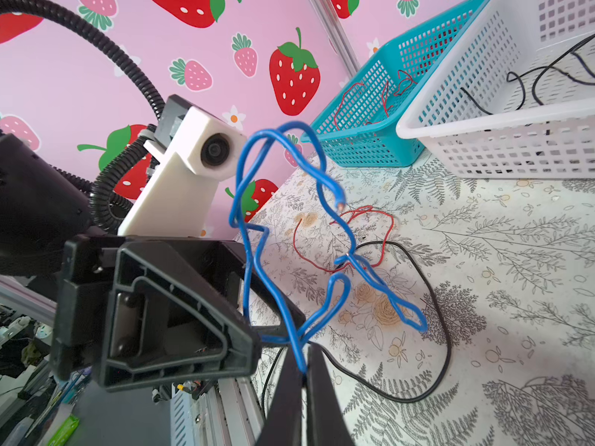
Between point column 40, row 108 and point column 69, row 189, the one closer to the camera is point column 69, row 189.
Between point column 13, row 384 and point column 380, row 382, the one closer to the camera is point column 380, row 382.
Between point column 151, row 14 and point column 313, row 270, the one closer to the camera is point column 313, row 270.
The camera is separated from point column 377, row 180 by 45 centimeters.
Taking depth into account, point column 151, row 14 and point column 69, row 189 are 61 centimeters apart.
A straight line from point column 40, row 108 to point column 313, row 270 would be 64 centimeters long.
